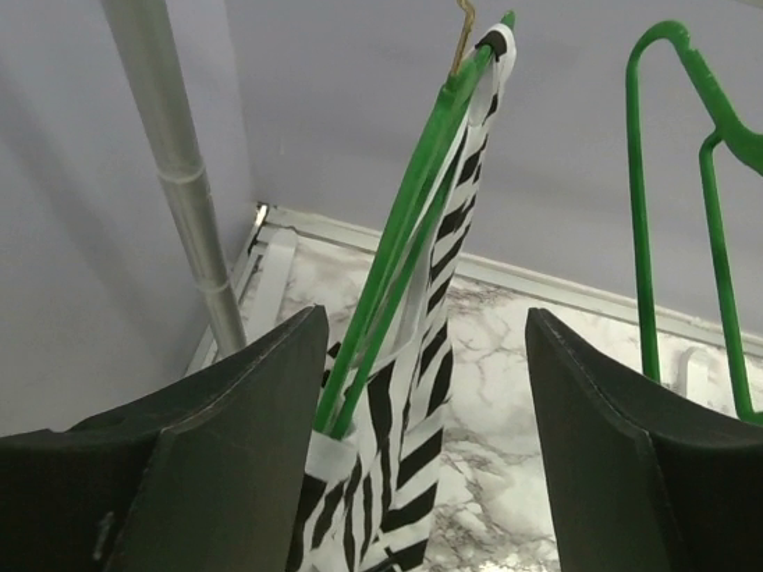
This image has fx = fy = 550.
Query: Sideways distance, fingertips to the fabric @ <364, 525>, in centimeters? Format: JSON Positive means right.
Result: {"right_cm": -4.7}
